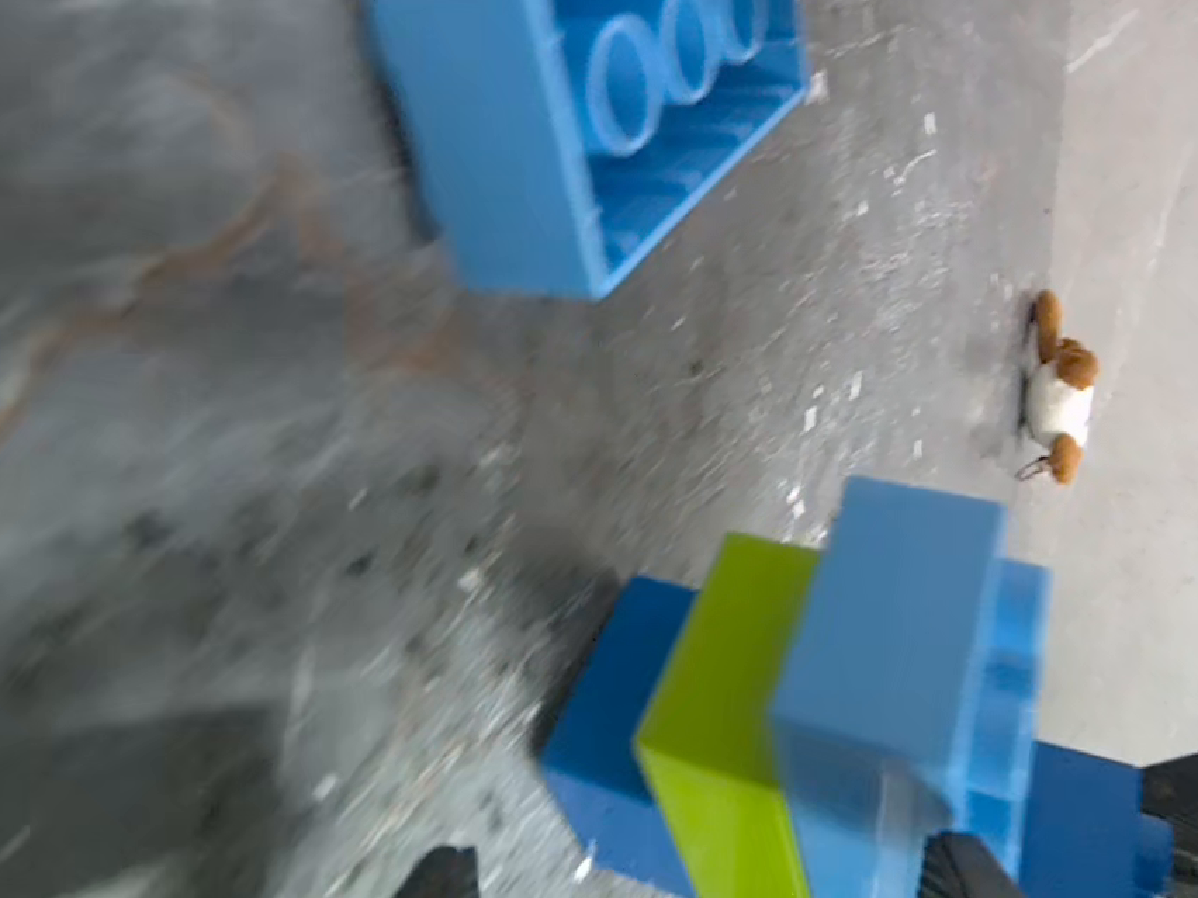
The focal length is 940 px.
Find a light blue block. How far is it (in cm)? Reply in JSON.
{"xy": [916, 658], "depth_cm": 10.9}
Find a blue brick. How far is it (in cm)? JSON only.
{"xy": [530, 107], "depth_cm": 8.8}
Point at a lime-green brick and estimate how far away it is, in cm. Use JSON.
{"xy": [709, 756], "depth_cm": 11.7}
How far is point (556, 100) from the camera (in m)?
0.087
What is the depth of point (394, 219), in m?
0.101
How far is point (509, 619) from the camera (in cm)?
12.5
